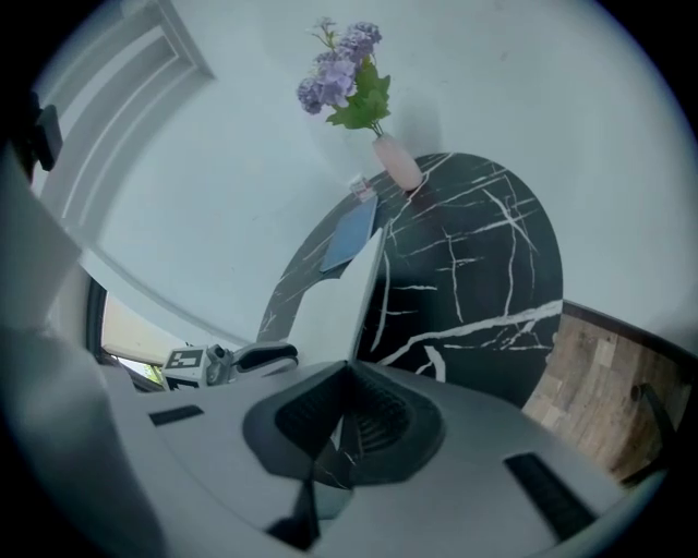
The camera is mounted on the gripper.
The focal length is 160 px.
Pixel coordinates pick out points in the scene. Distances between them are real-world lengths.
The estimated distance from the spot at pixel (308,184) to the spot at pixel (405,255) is 67.9 cm.
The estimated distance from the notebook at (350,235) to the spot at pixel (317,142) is 52.4 cm.
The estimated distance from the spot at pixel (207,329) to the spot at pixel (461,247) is 96.1 cm.
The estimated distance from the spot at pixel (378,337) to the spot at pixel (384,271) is 10.2 cm.
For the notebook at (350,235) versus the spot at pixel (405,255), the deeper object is the notebook at (350,235).
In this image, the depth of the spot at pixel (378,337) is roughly 19.6 cm.
